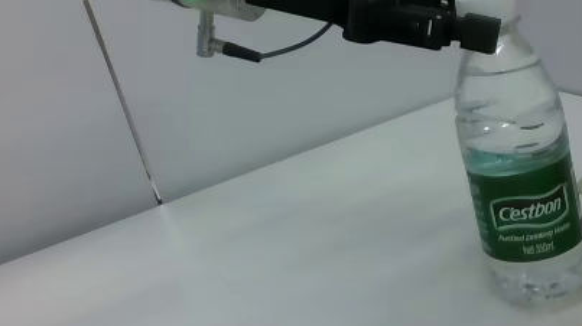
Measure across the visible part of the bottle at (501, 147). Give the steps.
Real size ~ 5.8 cm
Edge pixels: (462, 155), (567, 134)
Size in pixels = sqrt((567 - 462)**2 + (155 - 134)**2) = 107 px
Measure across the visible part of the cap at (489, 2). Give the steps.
Real size ~ 3.2 cm
Edge pixels: (455, 2), (516, 2)
Size in pixels = 516 - 455 = 61 px
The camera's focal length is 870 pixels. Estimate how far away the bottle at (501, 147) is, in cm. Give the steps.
Distance from the camera = focal length * real size / size in pixels = 870 * 5.8 / 107 = 47.2 cm
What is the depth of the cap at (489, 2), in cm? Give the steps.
Distance from the camera = focal length * real size / size in pixels = 870 * 3.2 / 61 = 45.6 cm
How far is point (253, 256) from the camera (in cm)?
70.5
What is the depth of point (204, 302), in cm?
65.0
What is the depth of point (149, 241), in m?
0.801
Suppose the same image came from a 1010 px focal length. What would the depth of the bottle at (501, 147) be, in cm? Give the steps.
Distance from the camera = focal length * real size / size in pixels = 1010 * 5.8 / 107 = 54.7 cm
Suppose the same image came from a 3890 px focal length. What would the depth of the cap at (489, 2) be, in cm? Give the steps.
Distance from the camera = focal length * real size / size in pixels = 3890 * 3.2 / 61 = 204.1 cm
